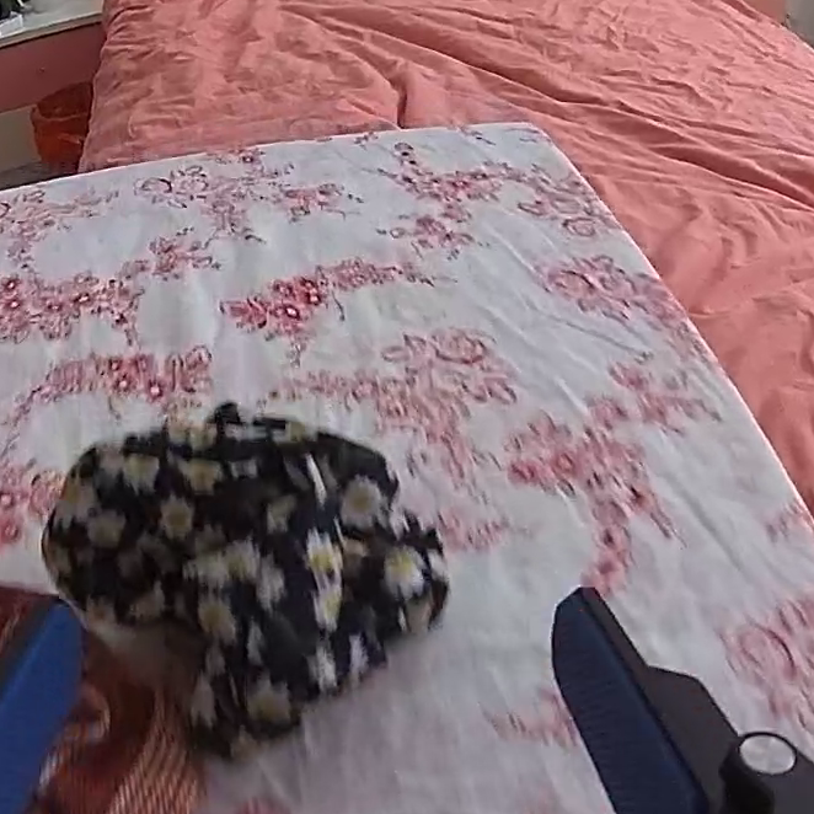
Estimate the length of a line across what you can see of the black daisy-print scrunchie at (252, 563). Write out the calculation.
Real size ≈ 6.1 cm
Edges: (149, 427), (346, 690)
Size in the image = √((346 − 149)² + (690 − 427)²) = 329 px
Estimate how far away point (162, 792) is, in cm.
12.5
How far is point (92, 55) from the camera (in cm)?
161.8
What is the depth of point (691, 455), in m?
0.20
